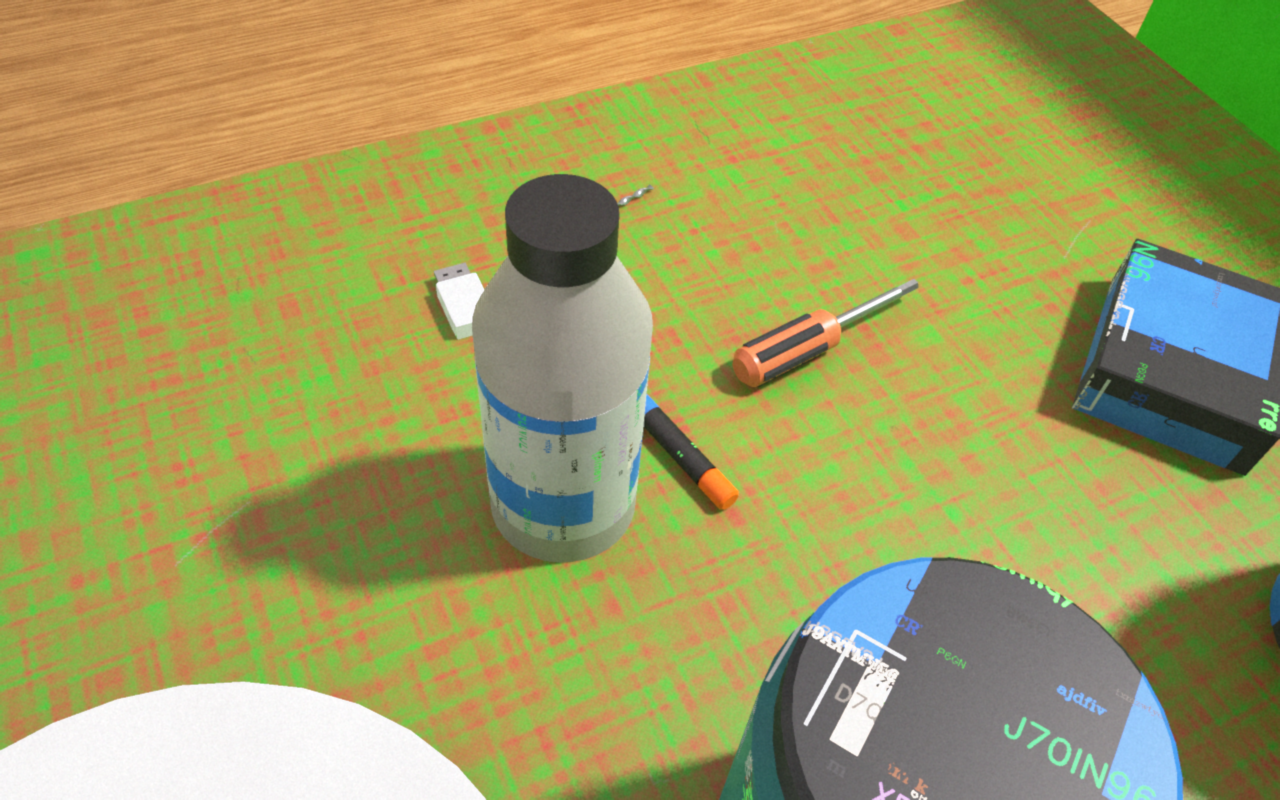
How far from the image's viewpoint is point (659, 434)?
397 millimetres

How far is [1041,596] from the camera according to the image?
23.4 centimetres

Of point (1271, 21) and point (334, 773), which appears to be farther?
point (1271, 21)

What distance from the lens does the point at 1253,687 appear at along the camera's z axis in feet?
1.166

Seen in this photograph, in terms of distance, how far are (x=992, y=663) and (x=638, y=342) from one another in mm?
130

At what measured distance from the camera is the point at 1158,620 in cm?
36.9

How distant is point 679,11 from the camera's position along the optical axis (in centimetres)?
174.0

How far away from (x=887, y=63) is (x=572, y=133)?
0.181 m

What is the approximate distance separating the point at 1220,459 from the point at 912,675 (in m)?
0.255

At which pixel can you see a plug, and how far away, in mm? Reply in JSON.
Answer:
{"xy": [458, 296], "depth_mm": 433}

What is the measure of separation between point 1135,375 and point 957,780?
247 millimetres

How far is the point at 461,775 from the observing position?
30.5cm

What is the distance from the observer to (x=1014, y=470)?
0.405 meters

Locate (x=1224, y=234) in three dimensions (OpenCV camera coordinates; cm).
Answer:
(27.6, -7.8, 49.6)

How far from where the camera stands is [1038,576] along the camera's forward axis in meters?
0.377

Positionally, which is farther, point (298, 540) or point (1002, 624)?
point (298, 540)

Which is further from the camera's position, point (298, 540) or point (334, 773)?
point (298, 540)

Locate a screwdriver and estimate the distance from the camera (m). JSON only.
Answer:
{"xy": [802, 339], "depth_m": 0.417}

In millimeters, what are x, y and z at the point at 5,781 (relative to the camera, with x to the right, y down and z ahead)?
(-180, 108, 298)
